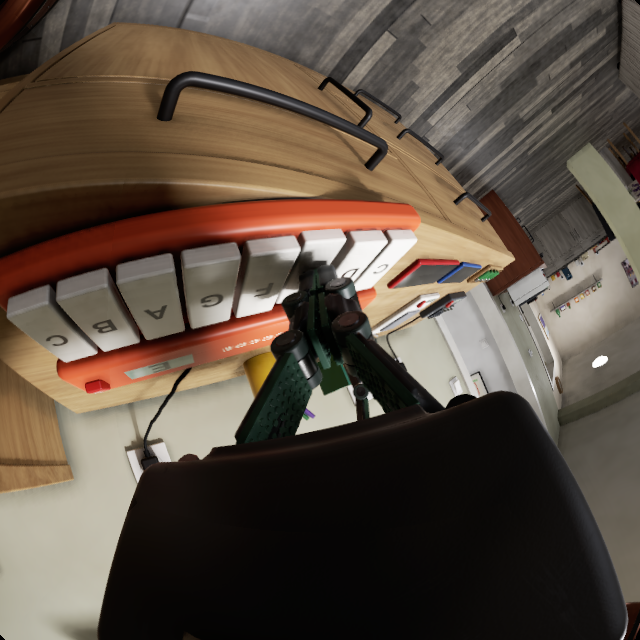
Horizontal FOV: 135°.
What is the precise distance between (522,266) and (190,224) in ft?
8.015

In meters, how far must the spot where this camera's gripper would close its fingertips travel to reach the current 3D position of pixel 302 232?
0.041

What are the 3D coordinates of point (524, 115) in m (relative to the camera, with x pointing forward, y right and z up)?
(1.015, 1.306, 1.306)

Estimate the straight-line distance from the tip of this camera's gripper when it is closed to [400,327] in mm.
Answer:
782

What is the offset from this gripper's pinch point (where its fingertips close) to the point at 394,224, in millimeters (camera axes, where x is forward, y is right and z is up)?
(16, 53, 55)

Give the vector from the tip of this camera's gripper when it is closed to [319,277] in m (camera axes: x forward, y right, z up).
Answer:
(-0.007, -0.002, 0.010)

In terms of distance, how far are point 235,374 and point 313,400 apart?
0.228m

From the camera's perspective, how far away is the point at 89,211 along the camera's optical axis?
90mm

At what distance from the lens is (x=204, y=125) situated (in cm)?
15.1

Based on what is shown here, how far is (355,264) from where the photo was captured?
191mm

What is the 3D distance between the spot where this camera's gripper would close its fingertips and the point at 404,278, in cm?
23.6

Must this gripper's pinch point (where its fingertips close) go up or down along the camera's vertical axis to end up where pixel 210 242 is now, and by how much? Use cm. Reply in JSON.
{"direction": "up", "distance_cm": 2.4}

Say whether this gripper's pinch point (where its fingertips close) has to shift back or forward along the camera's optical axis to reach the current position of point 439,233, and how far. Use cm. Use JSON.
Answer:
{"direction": "forward", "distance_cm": 12.3}

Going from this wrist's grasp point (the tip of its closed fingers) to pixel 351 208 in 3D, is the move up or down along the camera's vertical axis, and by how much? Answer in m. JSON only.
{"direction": "up", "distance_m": 0.057}

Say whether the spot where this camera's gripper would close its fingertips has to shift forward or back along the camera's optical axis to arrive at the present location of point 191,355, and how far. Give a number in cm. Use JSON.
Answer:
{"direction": "forward", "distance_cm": 3.0}

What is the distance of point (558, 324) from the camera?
151.58 inches

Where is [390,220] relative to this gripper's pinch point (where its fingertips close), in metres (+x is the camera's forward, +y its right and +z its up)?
(0.012, 0.049, 0.056)

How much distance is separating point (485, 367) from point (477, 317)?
0.503 metres

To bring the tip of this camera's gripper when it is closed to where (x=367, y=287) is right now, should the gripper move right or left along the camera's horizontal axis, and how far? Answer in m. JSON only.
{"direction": "right", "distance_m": 0.043}

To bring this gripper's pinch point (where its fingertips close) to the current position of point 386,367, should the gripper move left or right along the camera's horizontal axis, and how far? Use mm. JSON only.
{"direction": "right", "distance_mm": 19}
